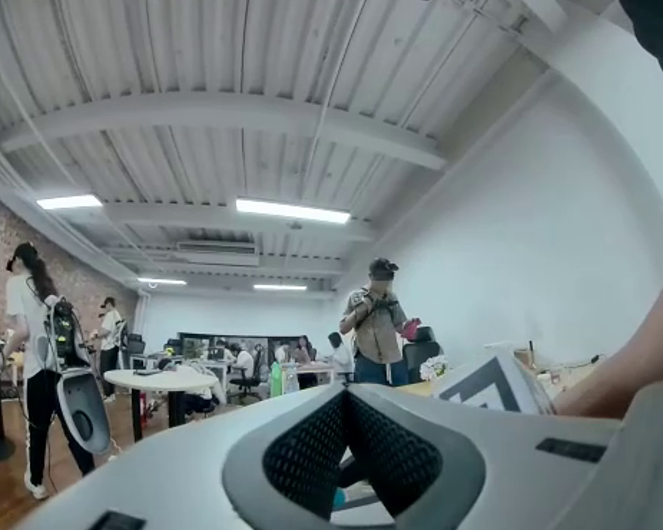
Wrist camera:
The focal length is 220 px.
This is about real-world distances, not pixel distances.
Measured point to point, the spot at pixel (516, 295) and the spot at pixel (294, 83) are 252 cm apart.
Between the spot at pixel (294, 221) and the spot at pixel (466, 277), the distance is 203 cm.
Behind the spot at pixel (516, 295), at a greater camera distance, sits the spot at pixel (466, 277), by 50 cm.
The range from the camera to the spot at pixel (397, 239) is 304 cm.
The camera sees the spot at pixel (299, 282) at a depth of 516 cm.
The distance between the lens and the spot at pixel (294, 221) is 264 cm.
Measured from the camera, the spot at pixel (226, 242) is 373 cm away.
